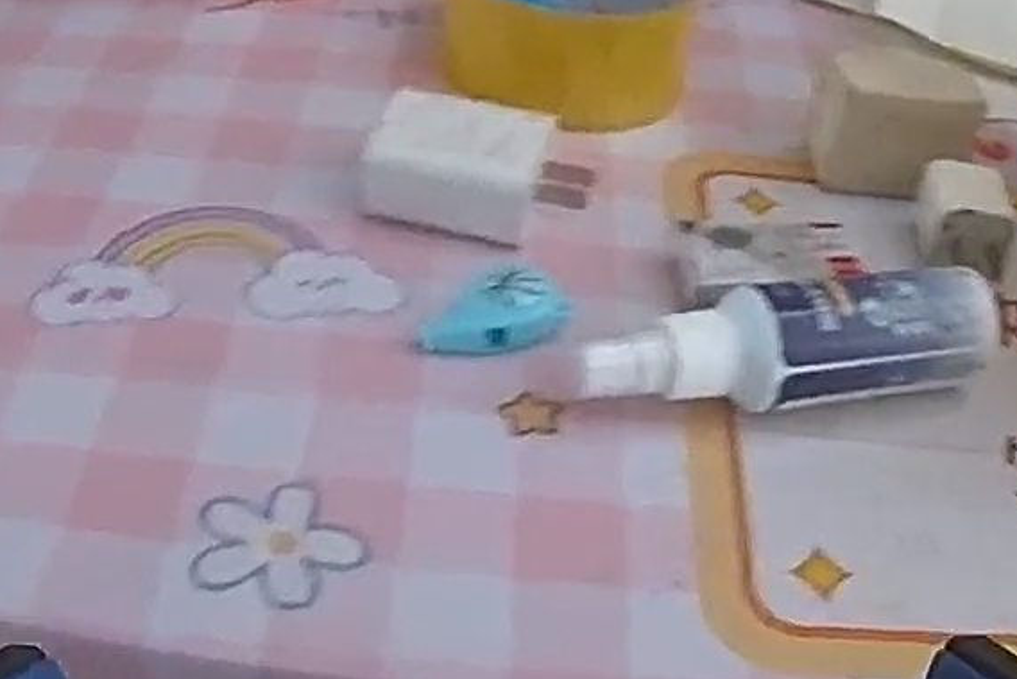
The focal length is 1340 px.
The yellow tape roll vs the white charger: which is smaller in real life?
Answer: The white charger
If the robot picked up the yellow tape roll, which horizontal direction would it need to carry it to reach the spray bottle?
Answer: Right
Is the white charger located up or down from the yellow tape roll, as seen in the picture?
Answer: Down
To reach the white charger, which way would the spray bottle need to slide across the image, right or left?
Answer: Left
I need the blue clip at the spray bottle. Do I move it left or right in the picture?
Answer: Right
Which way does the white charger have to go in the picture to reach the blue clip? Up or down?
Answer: Down
